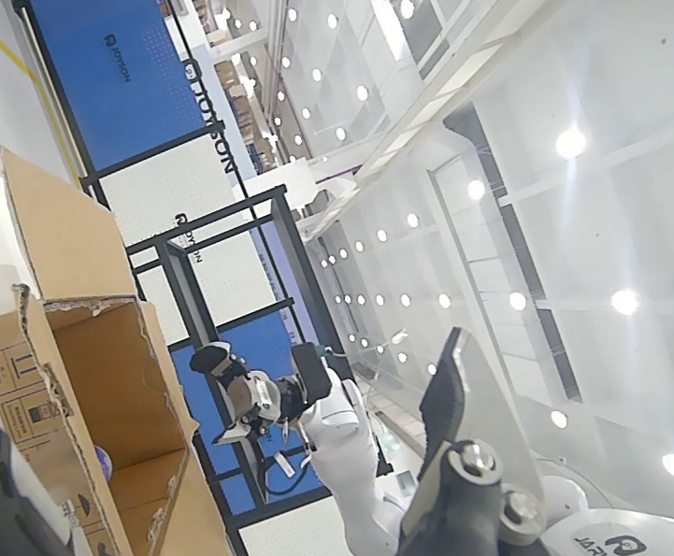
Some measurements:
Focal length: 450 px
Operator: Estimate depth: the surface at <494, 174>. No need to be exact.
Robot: approx. 5.5 metres
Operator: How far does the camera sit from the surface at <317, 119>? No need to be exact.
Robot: approx. 6.1 metres
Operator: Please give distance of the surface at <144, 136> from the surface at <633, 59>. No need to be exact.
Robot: approx. 4.0 metres
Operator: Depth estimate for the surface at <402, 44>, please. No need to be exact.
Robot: approx. 5.2 metres
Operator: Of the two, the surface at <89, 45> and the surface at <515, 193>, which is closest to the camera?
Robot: the surface at <89, 45>
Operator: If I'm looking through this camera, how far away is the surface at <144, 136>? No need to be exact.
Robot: approx. 3.2 metres
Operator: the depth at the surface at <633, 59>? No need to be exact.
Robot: approx. 4.2 metres
